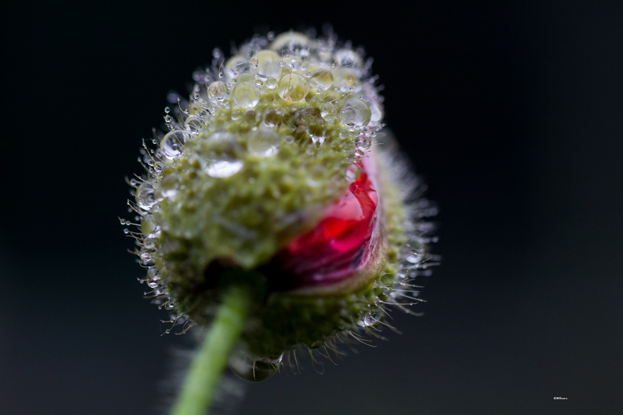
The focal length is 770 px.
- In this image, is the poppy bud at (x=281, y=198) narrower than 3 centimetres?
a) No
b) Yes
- b
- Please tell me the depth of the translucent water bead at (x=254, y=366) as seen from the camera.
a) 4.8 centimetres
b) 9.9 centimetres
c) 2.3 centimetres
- a
